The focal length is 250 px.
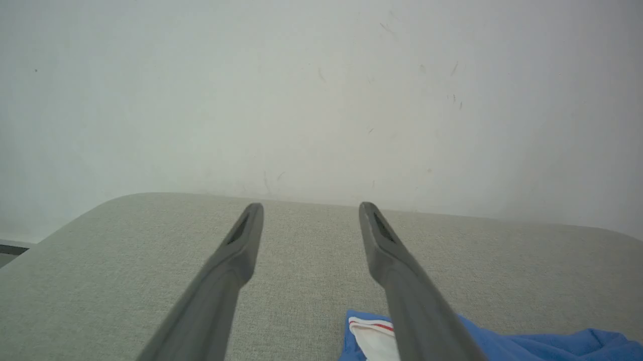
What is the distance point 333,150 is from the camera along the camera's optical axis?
22.46 inches

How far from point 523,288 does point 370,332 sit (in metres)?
0.207

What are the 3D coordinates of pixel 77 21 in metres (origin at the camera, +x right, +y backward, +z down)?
(-0.485, -0.461, -0.304)

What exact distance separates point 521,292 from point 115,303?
17.11 inches

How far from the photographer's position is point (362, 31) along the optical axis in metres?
0.470

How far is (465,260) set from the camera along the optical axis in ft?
1.050

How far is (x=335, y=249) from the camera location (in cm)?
32.0

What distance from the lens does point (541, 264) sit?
31.8cm

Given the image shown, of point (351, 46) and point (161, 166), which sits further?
point (161, 166)

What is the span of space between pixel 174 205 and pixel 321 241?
26.7 cm

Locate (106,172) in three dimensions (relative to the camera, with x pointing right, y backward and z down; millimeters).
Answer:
(-529, -597, -1)

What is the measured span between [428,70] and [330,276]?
0.443 m

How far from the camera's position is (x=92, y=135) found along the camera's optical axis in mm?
557

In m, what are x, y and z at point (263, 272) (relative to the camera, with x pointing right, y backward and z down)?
(-0.063, -0.273, 0.110)

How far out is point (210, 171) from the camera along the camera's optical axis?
60.0cm

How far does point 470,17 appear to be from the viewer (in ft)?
1.485

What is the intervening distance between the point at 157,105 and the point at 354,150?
1.464ft

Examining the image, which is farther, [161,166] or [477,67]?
[161,166]

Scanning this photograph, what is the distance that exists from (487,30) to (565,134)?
0.313m

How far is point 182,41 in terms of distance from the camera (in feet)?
1.574
